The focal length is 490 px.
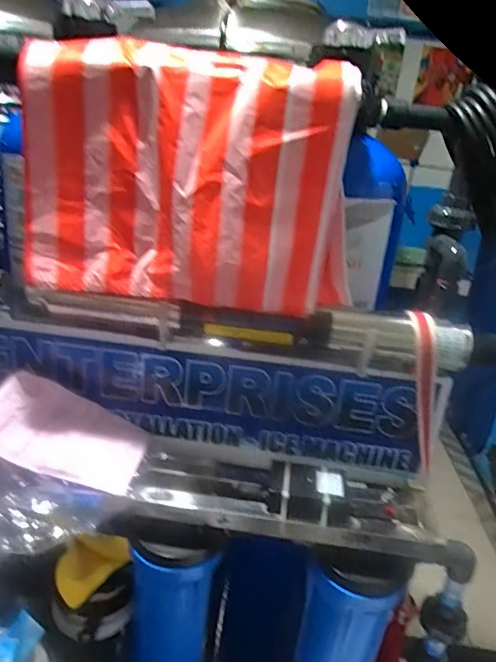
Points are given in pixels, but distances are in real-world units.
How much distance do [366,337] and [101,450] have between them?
0.366 meters

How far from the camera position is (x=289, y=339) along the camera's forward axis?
612 millimetres

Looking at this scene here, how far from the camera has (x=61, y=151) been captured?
559mm

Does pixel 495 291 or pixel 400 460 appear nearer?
pixel 400 460

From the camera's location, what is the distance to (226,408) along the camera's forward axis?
2.215 ft

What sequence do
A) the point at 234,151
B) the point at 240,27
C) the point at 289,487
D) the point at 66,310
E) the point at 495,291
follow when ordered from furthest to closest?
1. the point at 495,291
2. the point at 240,27
3. the point at 66,310
4. the point at 289,487
5. the point at 234,151

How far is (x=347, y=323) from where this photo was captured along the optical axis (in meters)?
0.597

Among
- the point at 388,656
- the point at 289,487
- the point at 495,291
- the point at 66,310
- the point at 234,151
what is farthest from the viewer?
the point at 495,291

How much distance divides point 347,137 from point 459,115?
0.777 feet

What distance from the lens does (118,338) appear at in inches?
25.50

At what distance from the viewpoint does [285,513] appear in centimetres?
58.1

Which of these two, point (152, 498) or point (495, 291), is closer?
point (152, 498)

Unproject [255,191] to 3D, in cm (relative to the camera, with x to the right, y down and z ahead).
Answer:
(0.8, -15.0, 52.3)

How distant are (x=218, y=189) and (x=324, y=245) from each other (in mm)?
141

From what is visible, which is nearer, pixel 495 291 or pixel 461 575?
pixel 461 575

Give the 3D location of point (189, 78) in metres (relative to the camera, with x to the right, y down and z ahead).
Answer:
(-0.063, -0.271, 0.523)

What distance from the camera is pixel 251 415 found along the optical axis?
2.217 ft

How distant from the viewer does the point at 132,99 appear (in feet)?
1.763

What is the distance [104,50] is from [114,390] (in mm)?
434

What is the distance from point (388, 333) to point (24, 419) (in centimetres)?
48.7

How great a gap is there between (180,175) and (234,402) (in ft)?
1.016

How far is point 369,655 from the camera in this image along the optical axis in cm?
66.1

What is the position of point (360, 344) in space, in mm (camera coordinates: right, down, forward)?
(140, 16, 606)
